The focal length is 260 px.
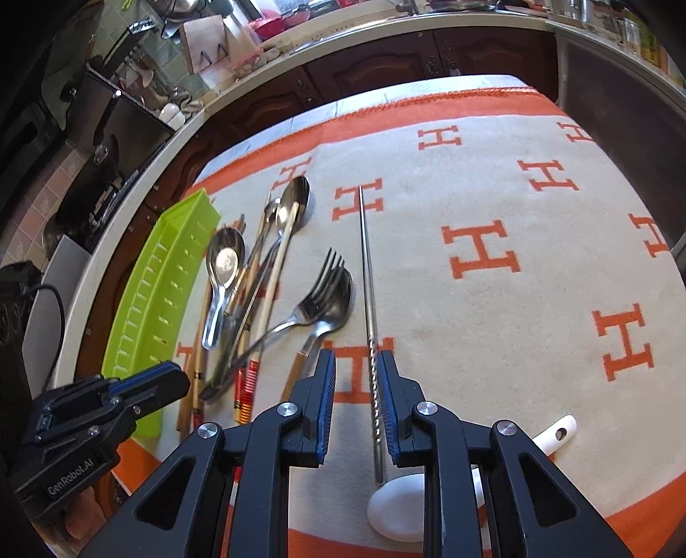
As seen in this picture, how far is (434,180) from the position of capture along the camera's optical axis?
21.5 cm

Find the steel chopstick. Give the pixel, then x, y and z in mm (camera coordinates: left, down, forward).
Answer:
(367, 292), at (-10, 2, 184)

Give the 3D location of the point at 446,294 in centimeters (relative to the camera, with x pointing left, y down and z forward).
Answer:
(-6.0, 0.3, 16.3)

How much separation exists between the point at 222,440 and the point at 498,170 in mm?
269

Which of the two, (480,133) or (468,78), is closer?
(480,133)

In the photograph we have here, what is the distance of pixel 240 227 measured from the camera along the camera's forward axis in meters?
0.285

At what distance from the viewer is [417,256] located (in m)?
0.184

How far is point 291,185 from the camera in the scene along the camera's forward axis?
251 mm

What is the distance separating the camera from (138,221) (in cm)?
46.8

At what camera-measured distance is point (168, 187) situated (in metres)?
0.558

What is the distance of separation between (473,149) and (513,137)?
0.059 meters

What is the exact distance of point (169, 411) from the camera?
20.1cm

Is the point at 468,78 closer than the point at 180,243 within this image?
No

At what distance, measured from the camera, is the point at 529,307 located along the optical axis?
0.137m

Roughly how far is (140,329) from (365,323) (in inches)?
8.88

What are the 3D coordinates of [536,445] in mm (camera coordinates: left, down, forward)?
(-55, 46, 54)

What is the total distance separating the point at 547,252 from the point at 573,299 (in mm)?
40

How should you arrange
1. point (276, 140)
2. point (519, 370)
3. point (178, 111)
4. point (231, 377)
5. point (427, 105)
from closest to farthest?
1. point (519, 370)
2. point (231, 377)
3. point (427, 105)
4. point (276, 140)
5. point (178, 111)
